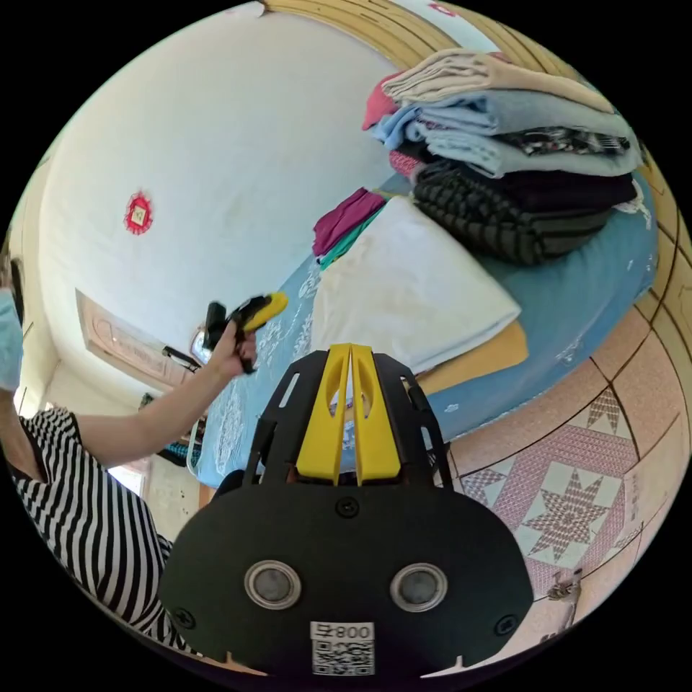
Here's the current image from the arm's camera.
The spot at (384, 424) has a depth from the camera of seven centimetres.
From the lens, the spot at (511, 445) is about fifty-seven centimetres away.
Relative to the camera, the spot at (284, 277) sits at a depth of one hundred twenty-two centimetres.
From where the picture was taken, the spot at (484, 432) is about sixty-seven centimetres away.
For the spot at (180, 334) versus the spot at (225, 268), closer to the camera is the spot at (225, 268).
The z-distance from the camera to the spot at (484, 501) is fifty-three centimetres.
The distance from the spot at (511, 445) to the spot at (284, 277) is one hundred forty-eight centimetres.
